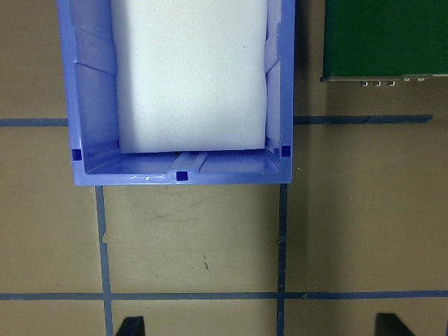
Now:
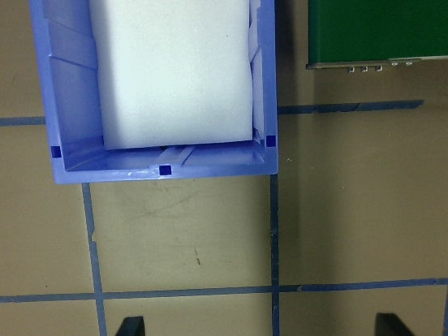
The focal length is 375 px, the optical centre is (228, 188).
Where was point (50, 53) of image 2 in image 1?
[76, 60]
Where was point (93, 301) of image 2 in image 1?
[101, 301]
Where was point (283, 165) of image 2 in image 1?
[295, 174]
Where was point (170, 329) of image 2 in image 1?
[176, 332]
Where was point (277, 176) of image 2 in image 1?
[287, 185]
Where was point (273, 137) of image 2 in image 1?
[288, 147]
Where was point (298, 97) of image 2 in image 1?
[310, 108]
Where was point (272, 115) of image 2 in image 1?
[288, 126]
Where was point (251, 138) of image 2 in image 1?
[263, 146]
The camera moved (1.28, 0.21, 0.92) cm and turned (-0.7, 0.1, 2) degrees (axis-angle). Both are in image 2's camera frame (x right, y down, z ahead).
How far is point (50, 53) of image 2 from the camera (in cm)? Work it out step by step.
In image 1: (76, 60)
Lens distortion: small
With the camera's turn undone = (76, 60) rotated by (0.7, -0.1, -2) degrees = (70, 60)
Shift in x = 70 − 50 = 20 px
Pixels from centre = 70 − 228 = -158 px
Depth = (focal length × move right − pixels from centre × move ahead) ÷ shift = (375 × 1.28 − (-158) × 0.92) ÷ 20 = (480 − (-145.36)) ÷ 20 = 625.36 ÷ 20 = 31.3 cm
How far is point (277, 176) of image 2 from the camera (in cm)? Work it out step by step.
In image 1: (287, 185)
Lens distortion: small
With the camera's turn undone = (287, 185) rotated by (0.7, -0.1, -2) degrees = (286, 178)
Shift in x = 286 − 277 = 9 px, too small to triangulate
Depth ≈ 47.6 cm
